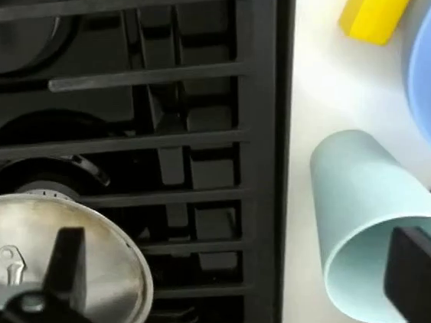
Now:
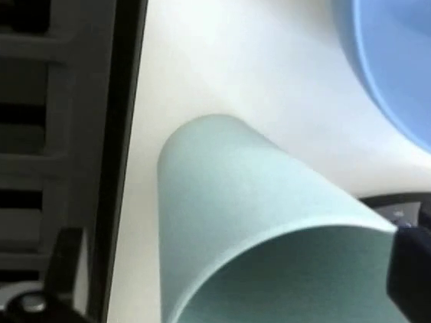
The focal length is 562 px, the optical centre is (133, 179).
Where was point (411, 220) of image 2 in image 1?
out of view
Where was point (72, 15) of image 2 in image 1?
[250, 119]
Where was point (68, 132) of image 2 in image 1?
[252, 174]
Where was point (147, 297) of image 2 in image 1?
[307, 256]
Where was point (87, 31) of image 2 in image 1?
[259, 125]
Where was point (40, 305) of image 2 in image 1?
on the gripper
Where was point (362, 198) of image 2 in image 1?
out of view
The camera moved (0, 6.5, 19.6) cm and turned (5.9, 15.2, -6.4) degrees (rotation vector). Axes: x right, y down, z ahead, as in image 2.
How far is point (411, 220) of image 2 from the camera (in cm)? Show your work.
Same point in image 1: out of view, so can't triangulate
Depth by eye ≈ 30.4 cm
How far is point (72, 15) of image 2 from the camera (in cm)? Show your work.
Same point in image 1: (250, 119)
Lens distortion: small
Without the rotation = (250, 119) rotated by (-5.9, -15.2, 6.4) degrees = (102, 183)
Parallax in y = 183 − 15 = 168 px
Pixels from centre = 183 − 179 = 4 px
Depth = (focal length × move down − pixels from centre × move ahead) ÷ parallax = (562 × 6.5 − 4 × 19.6) ÷ 168 = (3653 − 78.4) ÷ 168 = 3574.6 ÷ 168 = 21.3 cm
